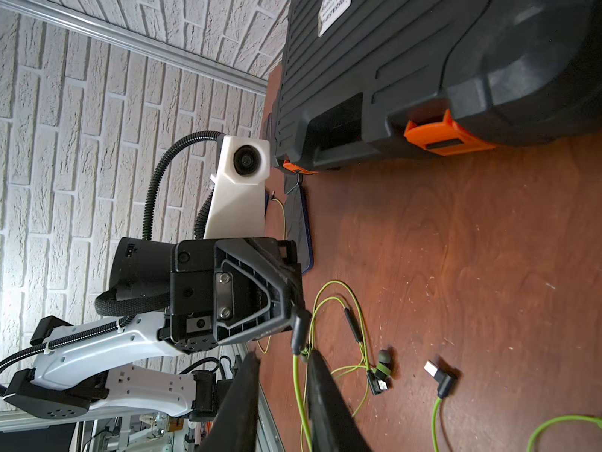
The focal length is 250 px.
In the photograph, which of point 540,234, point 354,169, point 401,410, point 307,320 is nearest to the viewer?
point 307,320

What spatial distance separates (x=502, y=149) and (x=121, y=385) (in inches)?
22.94

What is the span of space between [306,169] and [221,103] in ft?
1.91

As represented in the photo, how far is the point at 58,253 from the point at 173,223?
11.94 inches

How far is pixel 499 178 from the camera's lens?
181mm

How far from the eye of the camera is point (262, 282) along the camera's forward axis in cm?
15.5

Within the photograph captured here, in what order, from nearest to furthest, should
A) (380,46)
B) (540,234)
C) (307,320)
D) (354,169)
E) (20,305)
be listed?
(307,320) < (540,234) < (380,46) < (354,169) < (20,305)

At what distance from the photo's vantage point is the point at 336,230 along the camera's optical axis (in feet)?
1.15

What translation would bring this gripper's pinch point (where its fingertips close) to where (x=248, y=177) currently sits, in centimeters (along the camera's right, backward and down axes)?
(-3.7, -10.4, -8.5)

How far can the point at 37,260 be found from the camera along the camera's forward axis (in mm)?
640

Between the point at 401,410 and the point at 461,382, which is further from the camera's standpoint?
the point at 401,410

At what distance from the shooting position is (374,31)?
19.5 cm

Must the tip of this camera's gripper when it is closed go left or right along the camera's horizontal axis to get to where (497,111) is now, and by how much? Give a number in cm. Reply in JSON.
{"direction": "right", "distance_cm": 9.8}

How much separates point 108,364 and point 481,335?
16.47 inches

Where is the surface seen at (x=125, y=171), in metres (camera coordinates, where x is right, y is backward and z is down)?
(-0.510, -0.700, -0.146)

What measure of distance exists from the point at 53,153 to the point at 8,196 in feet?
0.48

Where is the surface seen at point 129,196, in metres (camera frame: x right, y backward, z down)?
(-0.506, -0.711, -0.080)

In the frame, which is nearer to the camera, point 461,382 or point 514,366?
point 514,366

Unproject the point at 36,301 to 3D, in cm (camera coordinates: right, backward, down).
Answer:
(-72.8, -65.1, 19.3)

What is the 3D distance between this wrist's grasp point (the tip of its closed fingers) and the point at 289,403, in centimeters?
39.8

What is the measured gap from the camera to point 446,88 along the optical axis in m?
0.14

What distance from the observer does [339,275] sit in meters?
0.34

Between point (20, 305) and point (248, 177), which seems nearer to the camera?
point (248, 177)

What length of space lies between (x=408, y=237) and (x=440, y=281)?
0.152 ft

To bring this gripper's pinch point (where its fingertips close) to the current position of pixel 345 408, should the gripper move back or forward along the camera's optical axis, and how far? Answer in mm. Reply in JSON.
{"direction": "back", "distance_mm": 26}

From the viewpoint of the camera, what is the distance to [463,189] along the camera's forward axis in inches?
7.94

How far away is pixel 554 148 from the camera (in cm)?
15.6
